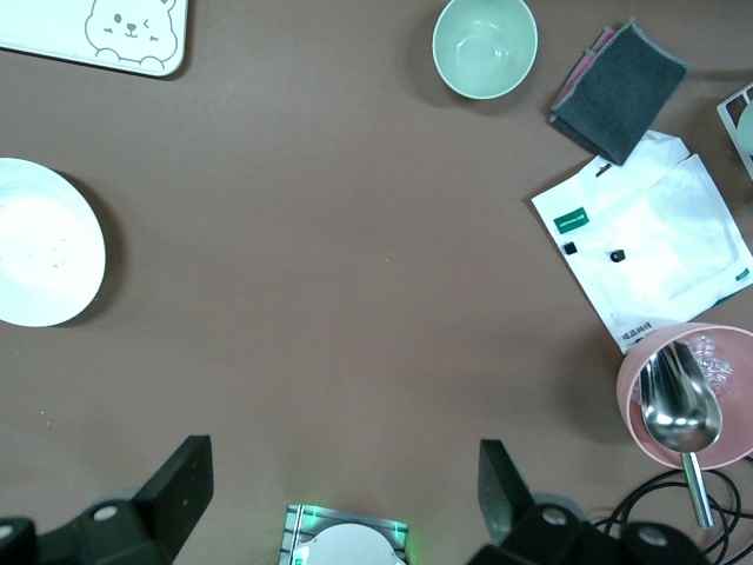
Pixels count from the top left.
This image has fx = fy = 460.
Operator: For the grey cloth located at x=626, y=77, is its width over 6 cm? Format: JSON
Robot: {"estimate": true}
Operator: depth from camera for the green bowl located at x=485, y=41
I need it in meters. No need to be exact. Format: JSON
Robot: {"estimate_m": 0.56}
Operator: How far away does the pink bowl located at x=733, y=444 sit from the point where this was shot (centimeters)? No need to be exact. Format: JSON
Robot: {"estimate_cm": 60}
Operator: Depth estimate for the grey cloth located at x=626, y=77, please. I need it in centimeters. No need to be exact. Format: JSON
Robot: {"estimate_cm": 56}
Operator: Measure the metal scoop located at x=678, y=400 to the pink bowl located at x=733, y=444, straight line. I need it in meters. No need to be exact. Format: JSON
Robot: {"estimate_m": 0.09}
